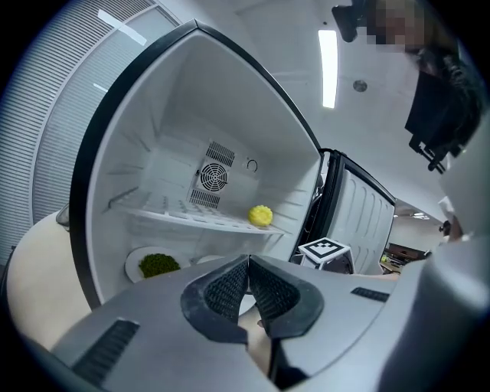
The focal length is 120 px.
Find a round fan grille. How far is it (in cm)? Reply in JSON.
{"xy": [213, 174], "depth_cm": 31.7}
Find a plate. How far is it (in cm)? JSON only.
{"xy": [179, 257], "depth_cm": 26.7}
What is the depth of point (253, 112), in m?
0.20
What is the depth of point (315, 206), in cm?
27.4
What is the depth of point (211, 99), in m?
0.19
